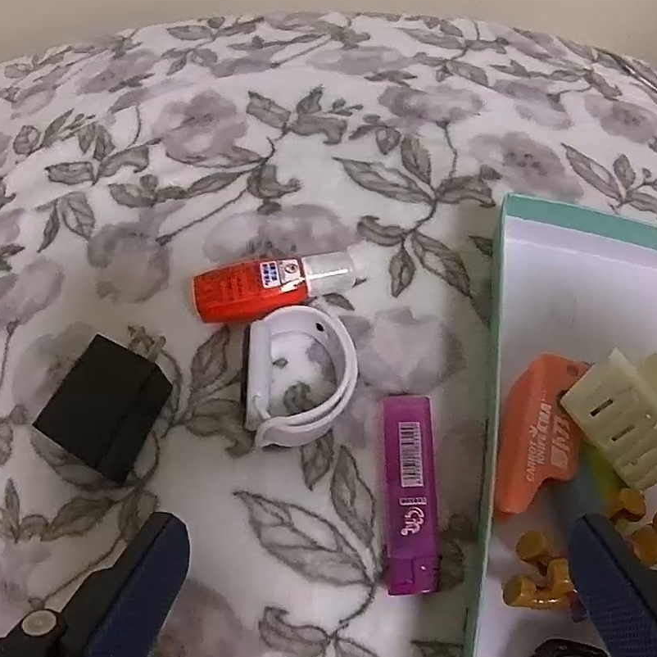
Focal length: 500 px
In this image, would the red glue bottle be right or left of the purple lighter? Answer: Left.
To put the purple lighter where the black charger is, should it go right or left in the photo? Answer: Left.
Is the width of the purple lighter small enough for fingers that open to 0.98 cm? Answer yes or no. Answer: No.
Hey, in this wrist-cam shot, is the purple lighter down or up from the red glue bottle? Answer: Down.
